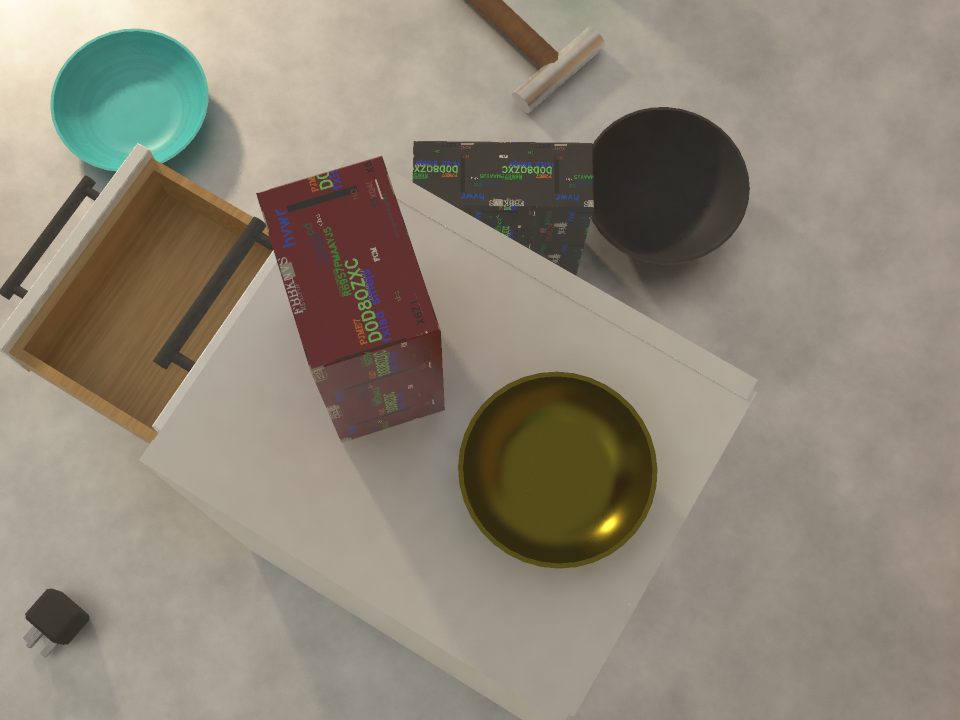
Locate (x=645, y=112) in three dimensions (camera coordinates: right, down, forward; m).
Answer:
(0.165, -0.246, 1.301)

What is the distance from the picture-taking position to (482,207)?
3.665 feet

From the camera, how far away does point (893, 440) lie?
1.28 m

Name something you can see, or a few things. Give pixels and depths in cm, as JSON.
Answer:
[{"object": "plug", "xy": [54, 620], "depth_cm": 118.1}]

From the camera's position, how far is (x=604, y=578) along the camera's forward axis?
0.80 m

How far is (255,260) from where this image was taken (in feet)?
3.67

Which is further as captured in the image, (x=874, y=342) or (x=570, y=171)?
(x=874, y=342)

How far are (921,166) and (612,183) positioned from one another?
0.33 meters

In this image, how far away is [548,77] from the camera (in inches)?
53.10

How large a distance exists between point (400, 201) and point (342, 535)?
222 mm

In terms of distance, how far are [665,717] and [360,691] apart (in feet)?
0.93

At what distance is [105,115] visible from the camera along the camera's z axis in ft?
4.44

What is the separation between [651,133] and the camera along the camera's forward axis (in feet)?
4.35

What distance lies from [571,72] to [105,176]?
1.616 feet

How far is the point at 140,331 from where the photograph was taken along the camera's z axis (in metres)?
1.10

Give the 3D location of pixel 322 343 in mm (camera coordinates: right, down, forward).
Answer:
(-78, -8, 651)

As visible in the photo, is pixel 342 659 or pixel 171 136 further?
pixel 171 136

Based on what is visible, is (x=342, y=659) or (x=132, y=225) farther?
(x=342, y=659)
